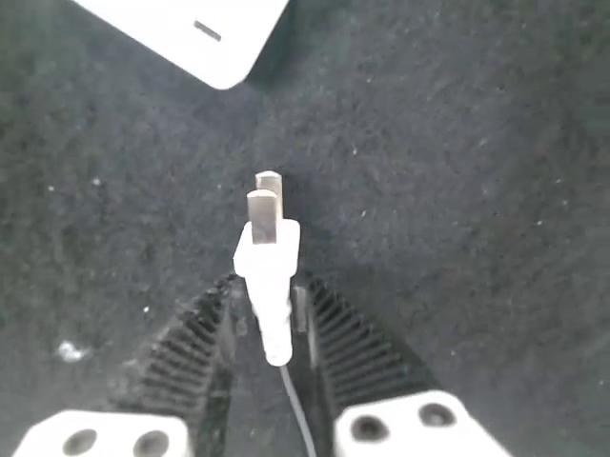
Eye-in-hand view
> The surface at column 427, row 130 is less than 4.7 cm from camera, true? (yes/no)
no
> Give me the depth of the surface at column 26, row 204. In centimeters, please.
around 10.8 cm
> Pick the nearer of the surface at column 400, row 353 and the surface at column 425, row 216.
the surface at column 400, row 353
> Where along the depth axis is the white two-prong plug at column 267, row 252, counting from the camera in centimeters?
around 10.2 cm
> Q: distance between the surface at column 425, row 216 and the white two-prong plug at column 267, row 252 in centimeters?
around 4.5 cm
> How far back from the lens is the surface at column 252, row 139 in centimeters?
around 10.7 cm
